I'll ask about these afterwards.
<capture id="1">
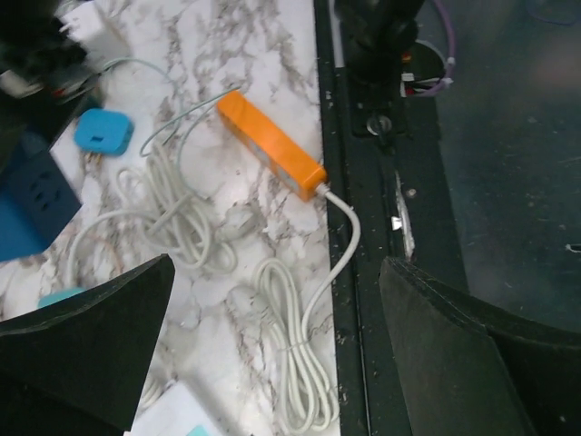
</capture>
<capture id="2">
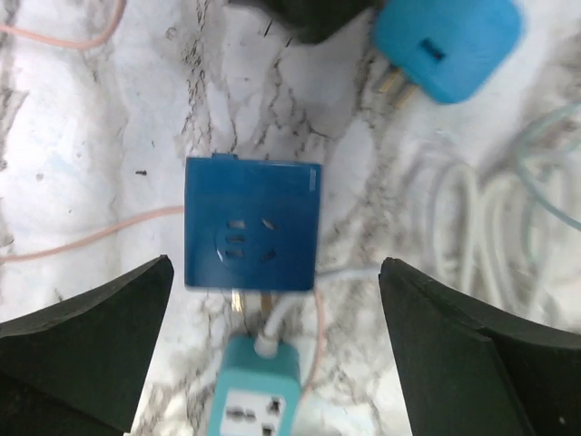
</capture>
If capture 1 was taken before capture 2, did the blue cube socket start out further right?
No
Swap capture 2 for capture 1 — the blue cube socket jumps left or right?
Left
